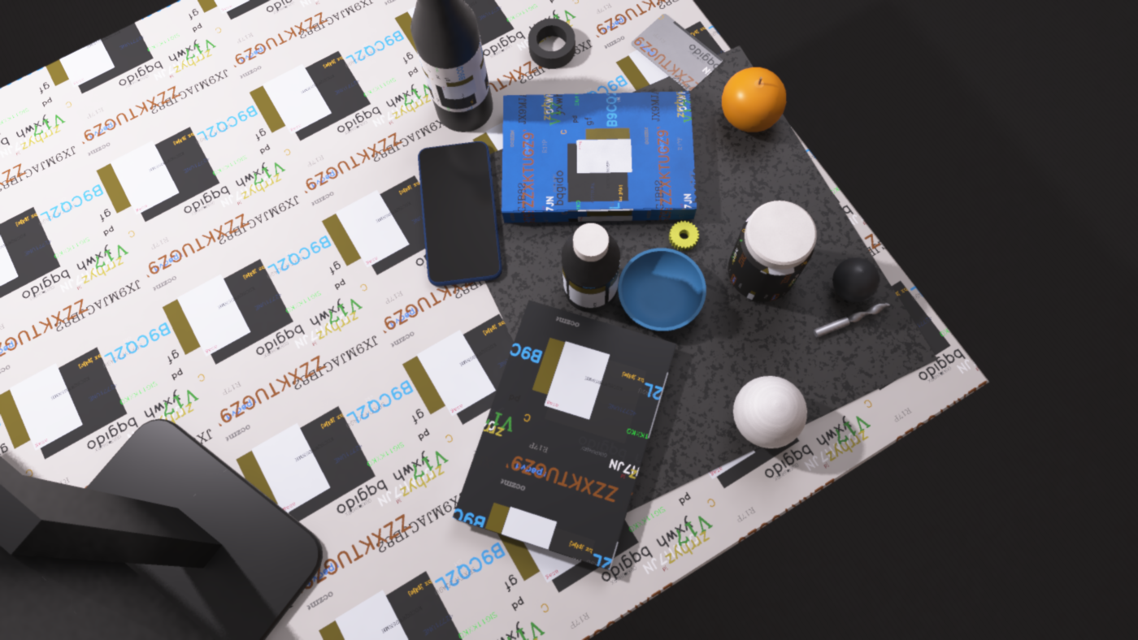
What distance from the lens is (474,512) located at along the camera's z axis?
77.5cm

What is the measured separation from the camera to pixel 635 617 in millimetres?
1545

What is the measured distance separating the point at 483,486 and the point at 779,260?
12.92 inches

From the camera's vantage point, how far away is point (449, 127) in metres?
0.908

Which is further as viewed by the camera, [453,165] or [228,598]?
[453,165]

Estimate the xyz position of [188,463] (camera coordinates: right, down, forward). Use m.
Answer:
(-0.349, 0.132, 0.803)

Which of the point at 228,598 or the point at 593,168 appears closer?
the point at 228,598

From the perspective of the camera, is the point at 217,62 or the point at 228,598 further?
the point at 217,62

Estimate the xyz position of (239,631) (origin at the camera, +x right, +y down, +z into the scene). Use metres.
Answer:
(-0.285, 0.270, 0.758)

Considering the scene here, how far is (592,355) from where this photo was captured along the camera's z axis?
2.678ft

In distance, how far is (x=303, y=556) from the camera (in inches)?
30.55

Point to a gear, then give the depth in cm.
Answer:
[686,230], 86.2 cm

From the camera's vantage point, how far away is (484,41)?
94.4 centimetres

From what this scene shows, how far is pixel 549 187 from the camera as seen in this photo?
2.822 ft

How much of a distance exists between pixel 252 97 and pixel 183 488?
413 mm

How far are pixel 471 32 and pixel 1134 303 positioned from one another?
4.965 ft

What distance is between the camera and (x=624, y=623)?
154.2 cm

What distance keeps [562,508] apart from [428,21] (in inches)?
17.34
